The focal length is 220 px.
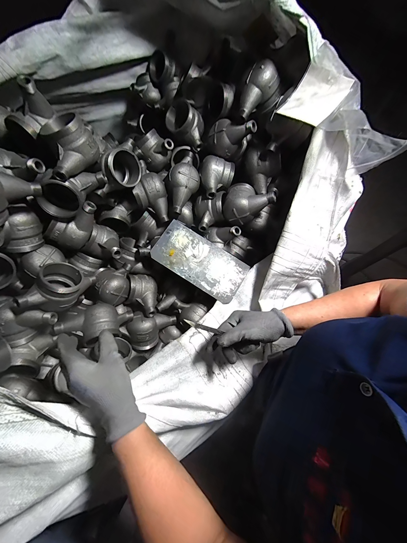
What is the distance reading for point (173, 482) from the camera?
0.881 feet

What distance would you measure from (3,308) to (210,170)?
53.9cm

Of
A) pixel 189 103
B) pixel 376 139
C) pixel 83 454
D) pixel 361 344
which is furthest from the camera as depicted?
pixel 189 103

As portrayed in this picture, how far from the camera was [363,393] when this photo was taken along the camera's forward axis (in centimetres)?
19.9

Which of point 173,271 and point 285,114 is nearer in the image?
point 285,114

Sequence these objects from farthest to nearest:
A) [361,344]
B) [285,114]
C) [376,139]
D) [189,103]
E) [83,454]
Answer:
1. [189,103]
2. [285,114]
3. [376,139]
4. [83,454]
5. [361,344]

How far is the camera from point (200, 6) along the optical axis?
1.699 ft

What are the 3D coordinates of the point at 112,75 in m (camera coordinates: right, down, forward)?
(-0.275, -0.591, 0.678)

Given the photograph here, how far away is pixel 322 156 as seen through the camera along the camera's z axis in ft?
1.560

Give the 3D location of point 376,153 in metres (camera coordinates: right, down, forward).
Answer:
(0.316, -0.215, 0.410)

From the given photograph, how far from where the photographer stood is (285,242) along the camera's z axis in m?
0.496

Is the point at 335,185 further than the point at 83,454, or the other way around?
the point at 335,185

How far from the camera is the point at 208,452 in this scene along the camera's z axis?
70.8cm

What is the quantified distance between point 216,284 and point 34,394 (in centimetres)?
43.9

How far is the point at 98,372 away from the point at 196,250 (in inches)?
14.23

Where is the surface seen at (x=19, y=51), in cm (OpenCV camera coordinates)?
(-42.6, -51.0, 52.2)

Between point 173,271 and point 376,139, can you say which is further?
point 173,271

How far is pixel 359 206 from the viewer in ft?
3.084

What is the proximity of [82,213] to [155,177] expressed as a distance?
0.191m

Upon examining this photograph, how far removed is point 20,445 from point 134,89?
85.7 centimetres

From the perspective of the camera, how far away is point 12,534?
0.303 m

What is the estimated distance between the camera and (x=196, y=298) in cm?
61.1

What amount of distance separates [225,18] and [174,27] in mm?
188
